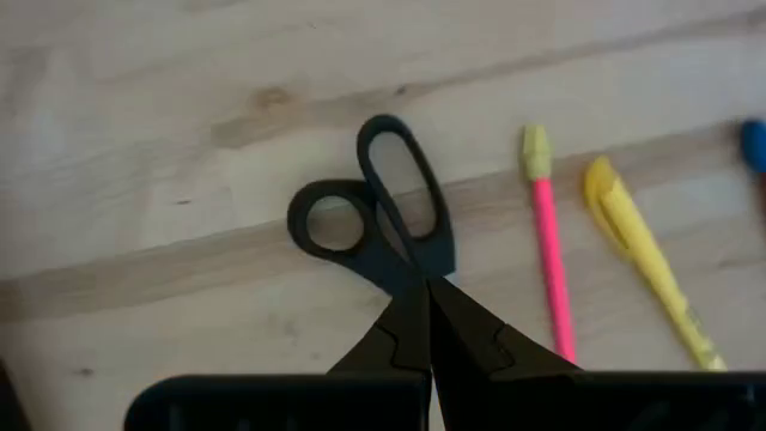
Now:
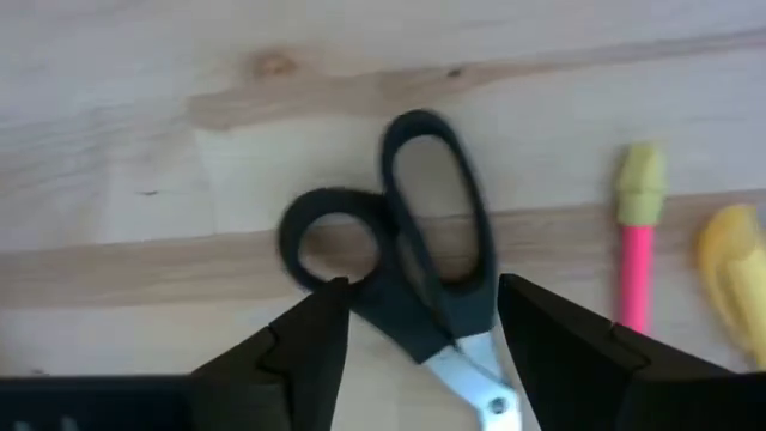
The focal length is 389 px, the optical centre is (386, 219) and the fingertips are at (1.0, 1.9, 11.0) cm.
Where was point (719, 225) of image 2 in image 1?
[592, 171]
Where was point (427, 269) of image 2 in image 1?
[402, 232]
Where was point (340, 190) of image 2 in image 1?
[330, 181]
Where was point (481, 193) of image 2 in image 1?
[431, 170]
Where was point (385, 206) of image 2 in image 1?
[366, 186]
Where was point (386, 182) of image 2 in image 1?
[363, 169]
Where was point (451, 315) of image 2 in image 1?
[422, 263]
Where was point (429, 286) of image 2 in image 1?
[404, 245]
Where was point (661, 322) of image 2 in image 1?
[571, 251]
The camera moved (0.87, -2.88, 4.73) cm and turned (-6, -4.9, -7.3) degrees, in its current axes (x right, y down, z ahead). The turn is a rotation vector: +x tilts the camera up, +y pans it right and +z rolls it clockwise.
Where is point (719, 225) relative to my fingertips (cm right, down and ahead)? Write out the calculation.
In image 1: (592, 171)
Lens distortion: small
With the camera's turn undone = (592, 171) rotated by (6, 4.9, 7.3) degrees = (648, 156)
Shift in x = 648 - 719 = -71 px
Pixels from centre = 648 - 386 = 262 px
Depth = (focal length * move right - pixels from centre * move ahead) / shift = (389 * 0.87 - 262 * 4.73) / (-71) = (338.43 - 1239.26) / (-71) = -900.83 / (-71) = 12.7 cm
Right of the camera ≈ 11.1 cm
Down from the camera ≈ 0.2 cm
From the fingertips = (right, down, depth) - fingertips = (11.1, 0.2, 12.7) - (1.0, 1.9, 11.0) = (10.1, -1.7, 1.7) cm
Between the fingers? no
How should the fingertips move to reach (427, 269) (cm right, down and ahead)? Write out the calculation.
In image 1: (402, 232)
Lens distortion: small
With the camera's turn undone = (402, 232) rotated by (6, 4.9, 7.3) degrees = (436, 195)
Shift in y = 195 - 269 = -74 px
Pixels from centre = 195 - 219 = -24 px
Depth = (focal length * move down - pixels from centre * move ahead) / shift = (389 * (-2.88) - (-24) * 4.73) / (-74) = (-1120.32 - (-113.52)) / (-74) = -1006.8 / (-74) = 13.6 cm
Right of the camera = (x - centre x) * depth / focal length = (427 - 386) * 13.6 / 389 = 1.4 cm
Down from the camera = (y - centre y) * depth / focal length = (269 - 219) * 13.6 / 389 = 1.7 cm
From the fingertips = (right, down, depth) - fingertips = (1.4, 1.7, 13.6) - (1.0, 1.9, 11.0) = (0.4, -0.2, 2.6) cm
Between the fingers? no
